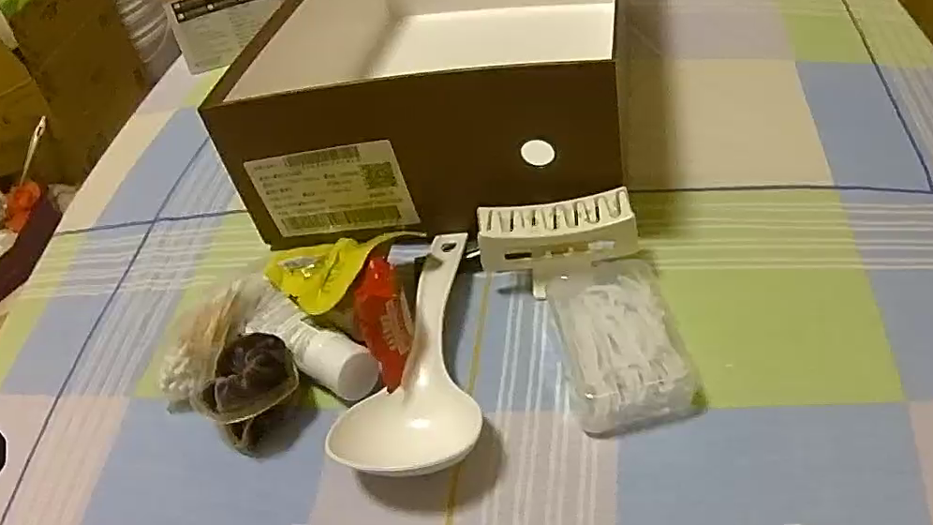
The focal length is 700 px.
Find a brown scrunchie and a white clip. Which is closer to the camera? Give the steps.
Brown scrunchie: at (251, 381), depth ~ 31.6 cm
White clip: at (555, 232), depth ~ 35.6 cm
Compare the depths: 31.6 < 35.6
Closer to the camera: brown scrunchie
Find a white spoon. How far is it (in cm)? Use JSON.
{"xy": [408, 427], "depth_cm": 31.7}
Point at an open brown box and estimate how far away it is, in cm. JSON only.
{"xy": [446, 155], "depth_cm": 36.7}
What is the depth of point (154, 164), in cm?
53.3
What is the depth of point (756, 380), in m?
0.334
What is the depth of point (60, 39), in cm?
97.8
